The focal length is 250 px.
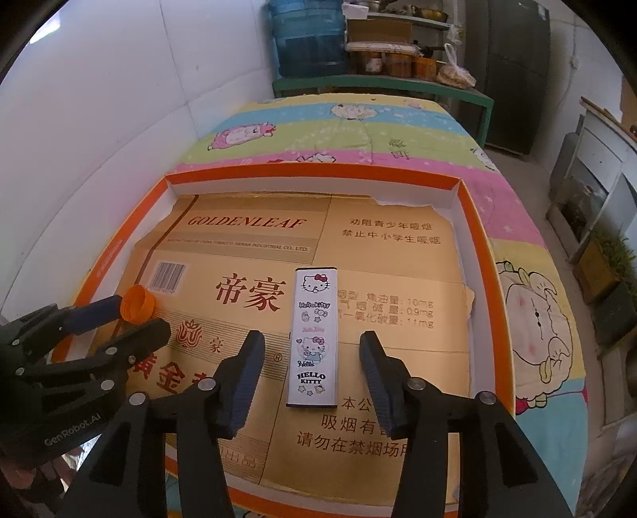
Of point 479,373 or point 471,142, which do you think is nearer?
point 479,373

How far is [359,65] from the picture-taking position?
2.123ft

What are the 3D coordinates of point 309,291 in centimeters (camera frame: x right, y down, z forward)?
(-0.3, 1.0, 13.7)

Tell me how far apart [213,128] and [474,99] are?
2.766 ft

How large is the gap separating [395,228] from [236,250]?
0.12 m

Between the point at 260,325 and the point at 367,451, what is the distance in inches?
3.64

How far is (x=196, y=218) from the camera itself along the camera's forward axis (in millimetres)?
213

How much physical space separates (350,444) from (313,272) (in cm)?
9.8

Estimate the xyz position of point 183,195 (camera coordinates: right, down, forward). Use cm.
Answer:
(-14.8, -8.8, 24.1)

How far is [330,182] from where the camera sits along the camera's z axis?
0.20 metres

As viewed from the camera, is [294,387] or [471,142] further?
[471,142]

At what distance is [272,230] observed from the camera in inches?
7.43

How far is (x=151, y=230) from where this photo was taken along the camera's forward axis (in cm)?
21.1

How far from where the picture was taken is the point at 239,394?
0.256ft

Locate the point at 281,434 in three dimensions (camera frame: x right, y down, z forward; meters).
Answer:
(-0.017, 0.083, 0.105)

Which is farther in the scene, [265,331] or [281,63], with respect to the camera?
[281,63]

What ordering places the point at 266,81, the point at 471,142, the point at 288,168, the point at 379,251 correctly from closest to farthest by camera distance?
1. the point at 379,251
2. the point at 288,168
3. the point at 471,142
4. the point at 266,81

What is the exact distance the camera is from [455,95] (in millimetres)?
580

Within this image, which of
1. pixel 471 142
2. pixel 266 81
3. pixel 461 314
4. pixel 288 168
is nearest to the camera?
pixel 461 314

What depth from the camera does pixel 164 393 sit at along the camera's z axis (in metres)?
0.12

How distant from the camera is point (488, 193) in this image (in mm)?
208

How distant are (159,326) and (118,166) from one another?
0.889ft

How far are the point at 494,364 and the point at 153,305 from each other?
8.68 inches
